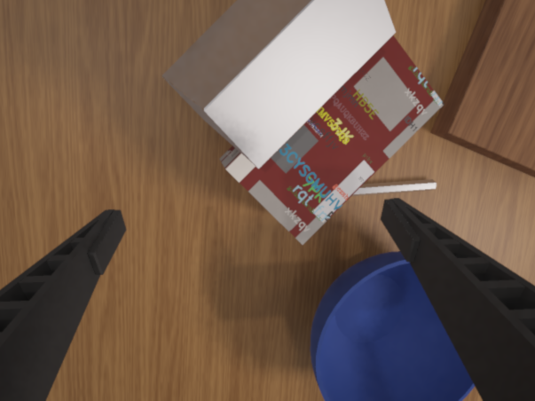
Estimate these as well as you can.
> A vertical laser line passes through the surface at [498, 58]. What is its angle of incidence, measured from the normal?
0°.
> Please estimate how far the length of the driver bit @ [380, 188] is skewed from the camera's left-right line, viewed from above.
2°.
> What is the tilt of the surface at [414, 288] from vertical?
53°.
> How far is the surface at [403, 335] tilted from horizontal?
36°.
